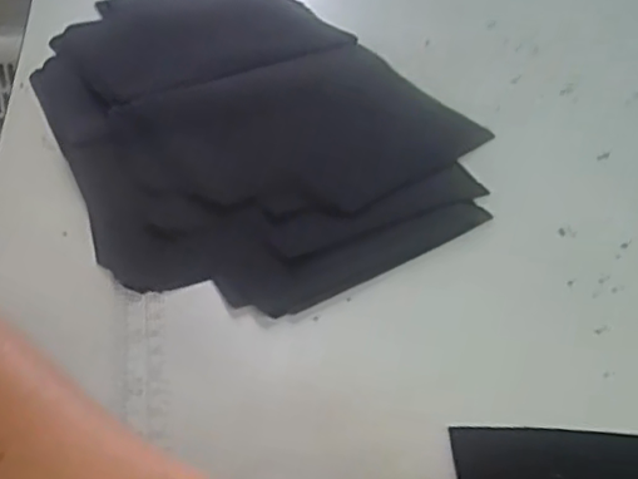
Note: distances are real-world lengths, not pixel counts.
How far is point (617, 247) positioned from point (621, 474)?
0.124 meters

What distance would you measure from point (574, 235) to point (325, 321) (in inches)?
5.28

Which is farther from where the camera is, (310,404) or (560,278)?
(560,278)

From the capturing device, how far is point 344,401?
290mm

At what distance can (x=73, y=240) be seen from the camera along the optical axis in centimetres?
33.8

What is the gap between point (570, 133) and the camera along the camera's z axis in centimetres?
44.1

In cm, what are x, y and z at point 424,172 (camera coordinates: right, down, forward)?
(5.4, -3.5, 39.8)

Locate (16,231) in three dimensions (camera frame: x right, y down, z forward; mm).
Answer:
(-145, -4, 343)

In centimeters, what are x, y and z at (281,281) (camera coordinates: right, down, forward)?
(-1.7, 1.9, 32.8)

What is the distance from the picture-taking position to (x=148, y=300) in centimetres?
31.4

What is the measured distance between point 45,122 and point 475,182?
0.791 ft

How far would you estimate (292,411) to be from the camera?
28.3cm

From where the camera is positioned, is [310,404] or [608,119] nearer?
[310,404]

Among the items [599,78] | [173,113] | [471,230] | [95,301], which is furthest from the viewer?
[599,78]

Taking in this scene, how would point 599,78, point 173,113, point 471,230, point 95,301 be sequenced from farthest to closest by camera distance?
point 599,78 > point 173,113 > point 471,230 > point 95,301

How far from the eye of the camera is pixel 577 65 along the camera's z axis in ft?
1.657

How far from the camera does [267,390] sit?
11.40 inches

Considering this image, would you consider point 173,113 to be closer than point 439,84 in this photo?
Yes

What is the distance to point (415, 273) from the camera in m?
0.342

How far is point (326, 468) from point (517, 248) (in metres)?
0.149

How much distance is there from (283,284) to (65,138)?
6.42 inches

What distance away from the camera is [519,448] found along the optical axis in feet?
0.920

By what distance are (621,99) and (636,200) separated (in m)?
0.116
